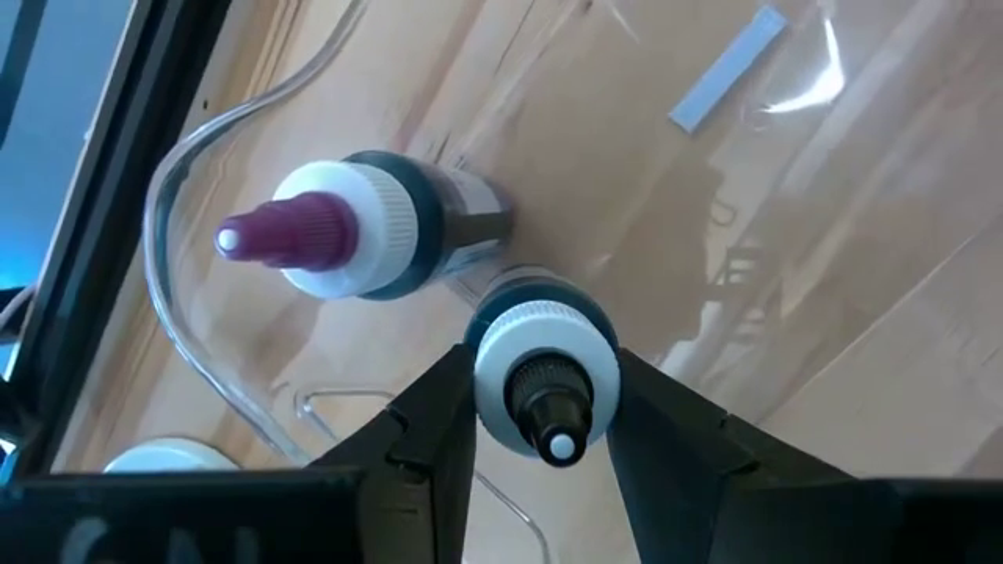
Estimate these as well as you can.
Input: Which should a helper touch first if told to work through the objects from right to left in this photo, the white-capped food coloring bottle located at x=546, y=376 or the purple-capped bottle located at x=353, y=248?
Output: The white-capped food coloring bottle
Input: Does nudging the white-capped food coloring bottle located at x=546, y=376 on its left side, as the camera sees it, move it closer or farther, relative to the purple-capped bottle located at x=353, y=248?
Output: Farther
